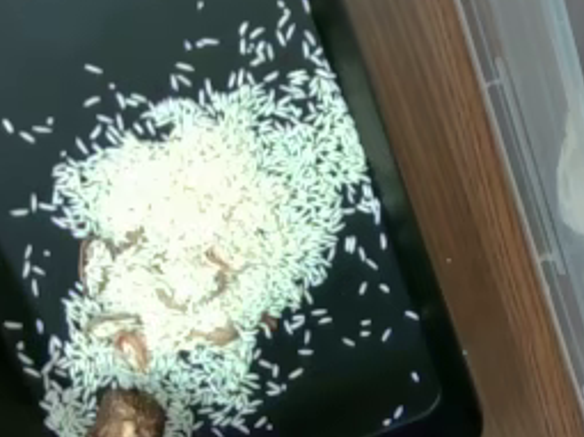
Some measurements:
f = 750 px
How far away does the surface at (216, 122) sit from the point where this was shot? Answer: 12.7 inches, roughly.
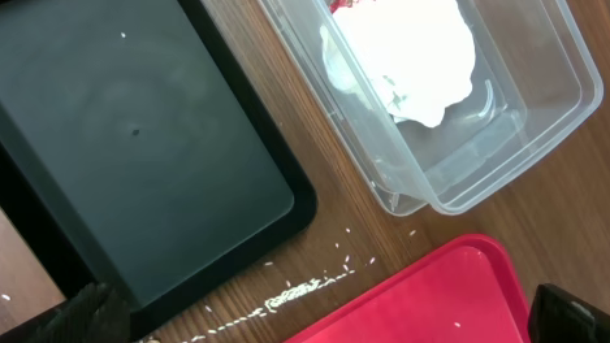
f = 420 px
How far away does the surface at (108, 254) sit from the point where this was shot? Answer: 13.3 inches, roughly.
